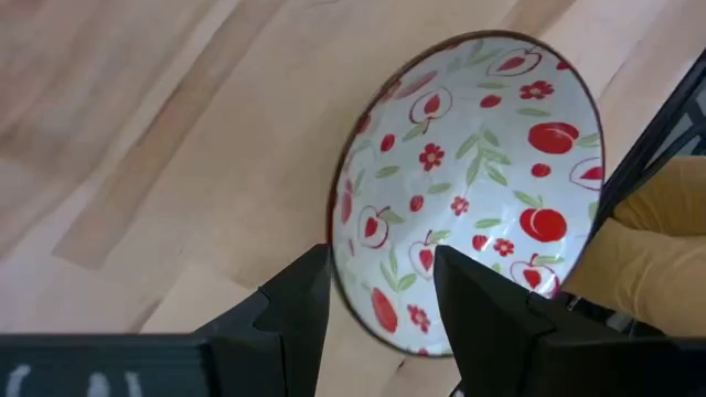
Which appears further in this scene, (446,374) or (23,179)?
(446,374)

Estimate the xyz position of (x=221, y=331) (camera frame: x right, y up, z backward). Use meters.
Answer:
(-0.021, -0.020, -0.056)

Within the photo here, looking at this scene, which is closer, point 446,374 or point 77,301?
point 77,301

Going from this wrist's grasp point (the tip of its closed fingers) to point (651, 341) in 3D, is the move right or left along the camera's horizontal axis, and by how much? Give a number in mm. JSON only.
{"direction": "right", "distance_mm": 23}

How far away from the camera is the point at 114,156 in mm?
136

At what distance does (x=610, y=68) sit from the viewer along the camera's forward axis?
21.8 cm

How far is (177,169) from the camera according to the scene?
0.145 metres

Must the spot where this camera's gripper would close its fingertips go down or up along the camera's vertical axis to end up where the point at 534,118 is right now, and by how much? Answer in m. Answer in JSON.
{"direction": "up", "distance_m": 0.052}

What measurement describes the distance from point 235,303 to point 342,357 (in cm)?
7.2

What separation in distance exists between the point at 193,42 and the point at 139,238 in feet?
0.269

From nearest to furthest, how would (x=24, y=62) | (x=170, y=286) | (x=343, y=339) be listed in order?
(x=24, y=62) < (x=170, y=286) < (x=343, y=339)

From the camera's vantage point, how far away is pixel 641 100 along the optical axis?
0.775 ft

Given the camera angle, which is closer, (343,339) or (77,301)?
(77,301)

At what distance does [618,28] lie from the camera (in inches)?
8.29

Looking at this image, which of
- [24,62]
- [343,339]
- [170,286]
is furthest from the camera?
[343,339]

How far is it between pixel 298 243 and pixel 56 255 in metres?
0.096

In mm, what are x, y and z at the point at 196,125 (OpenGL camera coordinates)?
(-64, 31, -144)

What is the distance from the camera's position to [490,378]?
2.88 inches

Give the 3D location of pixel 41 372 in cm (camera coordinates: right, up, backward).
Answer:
(-3.1, -1.7, -3.5)

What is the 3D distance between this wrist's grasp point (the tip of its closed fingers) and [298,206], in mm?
72

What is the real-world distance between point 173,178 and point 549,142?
0.155 m

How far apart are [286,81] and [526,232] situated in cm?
12.6

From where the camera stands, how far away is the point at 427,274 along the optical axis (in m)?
0.165

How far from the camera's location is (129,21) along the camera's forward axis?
126mm

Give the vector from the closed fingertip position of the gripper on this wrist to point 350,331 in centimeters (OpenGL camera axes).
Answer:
(-1.3, -5.4, -9.2)

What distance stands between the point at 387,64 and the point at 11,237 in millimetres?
166

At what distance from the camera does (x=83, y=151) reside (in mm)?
132
